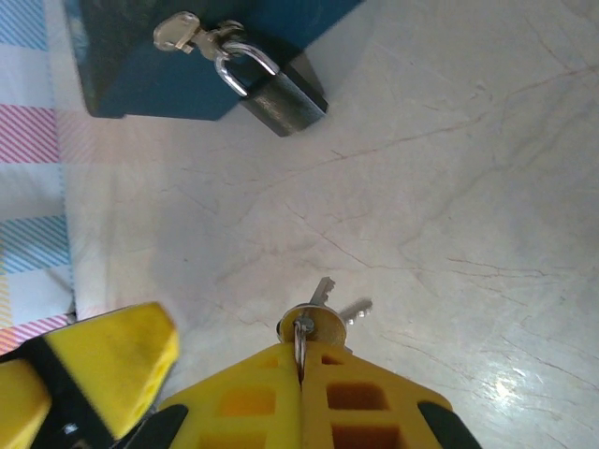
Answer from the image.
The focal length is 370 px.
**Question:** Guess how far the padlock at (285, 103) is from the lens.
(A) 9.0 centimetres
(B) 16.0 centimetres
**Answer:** B

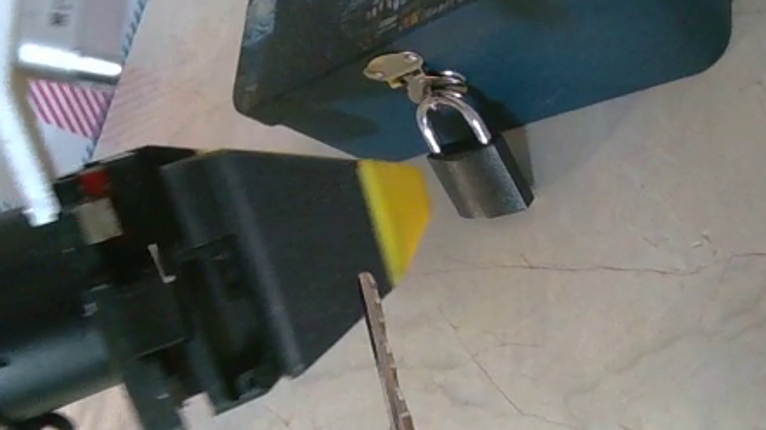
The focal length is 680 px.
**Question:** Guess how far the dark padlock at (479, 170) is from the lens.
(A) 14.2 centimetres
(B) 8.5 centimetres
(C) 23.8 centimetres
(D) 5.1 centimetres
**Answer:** C

